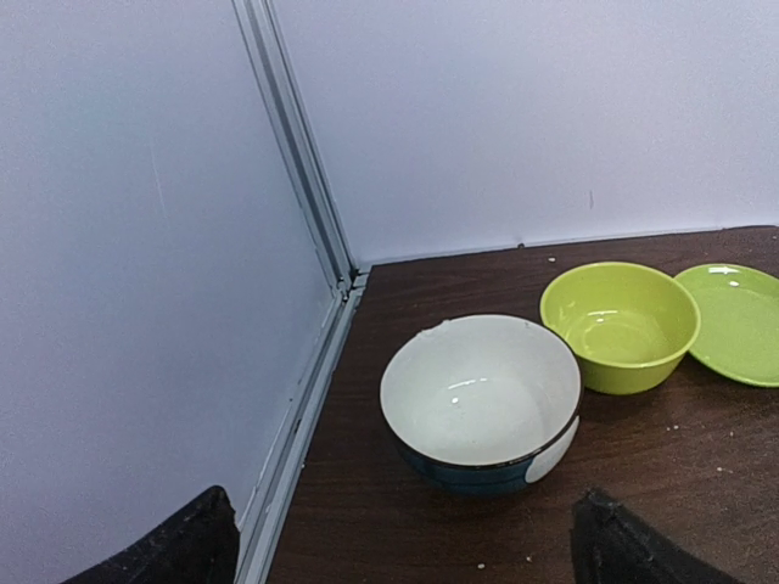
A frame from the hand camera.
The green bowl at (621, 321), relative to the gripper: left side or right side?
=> right
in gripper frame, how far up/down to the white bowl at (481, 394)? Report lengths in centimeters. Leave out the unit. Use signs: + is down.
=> 7.1
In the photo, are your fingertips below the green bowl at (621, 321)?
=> yes
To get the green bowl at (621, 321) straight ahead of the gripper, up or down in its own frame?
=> down
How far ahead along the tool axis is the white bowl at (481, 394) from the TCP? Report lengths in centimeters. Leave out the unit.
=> 14.6
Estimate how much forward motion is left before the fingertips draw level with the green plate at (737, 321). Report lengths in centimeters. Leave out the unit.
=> 17.7
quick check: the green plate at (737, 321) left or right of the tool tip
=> right
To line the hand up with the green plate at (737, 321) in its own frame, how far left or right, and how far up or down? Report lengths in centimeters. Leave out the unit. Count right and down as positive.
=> (28.4, 3.7)
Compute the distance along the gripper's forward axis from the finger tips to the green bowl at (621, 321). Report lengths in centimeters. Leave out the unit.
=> 19.7
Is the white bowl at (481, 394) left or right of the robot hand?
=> right
